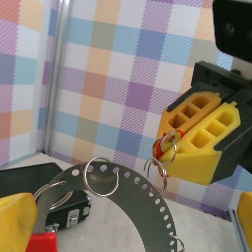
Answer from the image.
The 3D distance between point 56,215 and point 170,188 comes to 439 mm.
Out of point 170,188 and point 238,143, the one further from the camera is point 170,188.
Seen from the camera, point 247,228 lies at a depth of 85 mm.
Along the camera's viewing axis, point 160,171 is 136 mm out.
